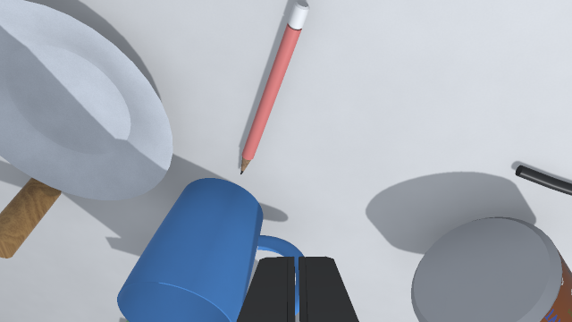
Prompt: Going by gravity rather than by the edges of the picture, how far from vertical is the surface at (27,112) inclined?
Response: approx. 90°

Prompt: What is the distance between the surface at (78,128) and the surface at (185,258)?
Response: approx. 12.0cm

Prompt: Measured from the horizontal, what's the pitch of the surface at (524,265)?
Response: approx. 90°

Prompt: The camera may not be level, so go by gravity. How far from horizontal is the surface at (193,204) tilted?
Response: approx. 85°

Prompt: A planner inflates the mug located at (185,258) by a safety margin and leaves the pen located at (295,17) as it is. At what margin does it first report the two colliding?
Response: approx. 1.4cm

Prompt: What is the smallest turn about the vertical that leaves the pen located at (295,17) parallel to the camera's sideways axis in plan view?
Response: approx. 72°

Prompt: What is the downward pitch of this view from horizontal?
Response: approx. 47°

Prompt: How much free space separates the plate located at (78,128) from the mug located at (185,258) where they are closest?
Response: approx. 1.7cm

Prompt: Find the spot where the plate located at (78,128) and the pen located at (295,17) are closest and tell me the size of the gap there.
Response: approx. 4.2cm

